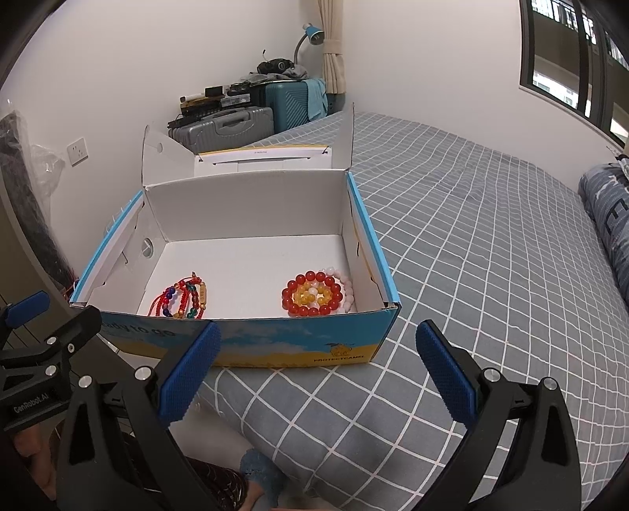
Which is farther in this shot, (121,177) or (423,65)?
(423,65)

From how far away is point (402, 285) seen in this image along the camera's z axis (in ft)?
1.088

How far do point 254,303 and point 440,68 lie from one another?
4.251 feet

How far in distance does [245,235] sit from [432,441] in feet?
1.293

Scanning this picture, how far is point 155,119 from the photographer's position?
73.2 cm

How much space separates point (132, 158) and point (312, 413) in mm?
1117

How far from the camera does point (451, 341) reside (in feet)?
0.862

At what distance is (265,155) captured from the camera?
0.530m

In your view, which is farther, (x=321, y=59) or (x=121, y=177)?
(x=321, y=59)

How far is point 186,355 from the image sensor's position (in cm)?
7.4

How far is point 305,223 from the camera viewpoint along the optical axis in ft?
1.274

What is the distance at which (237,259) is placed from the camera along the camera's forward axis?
36.2 centimetres

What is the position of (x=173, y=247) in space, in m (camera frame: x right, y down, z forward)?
(-0.267, -0.017, 0.377)

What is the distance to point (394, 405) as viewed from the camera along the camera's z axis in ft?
0.672

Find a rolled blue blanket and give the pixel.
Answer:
(609,219)

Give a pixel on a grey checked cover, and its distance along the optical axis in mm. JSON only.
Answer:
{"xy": [471, 236], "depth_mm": 445}

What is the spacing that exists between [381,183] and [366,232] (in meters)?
0.425

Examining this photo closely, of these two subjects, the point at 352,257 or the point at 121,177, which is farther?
the point at 121,177

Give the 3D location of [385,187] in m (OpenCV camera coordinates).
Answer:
(0.165, -0.178, 0.595)
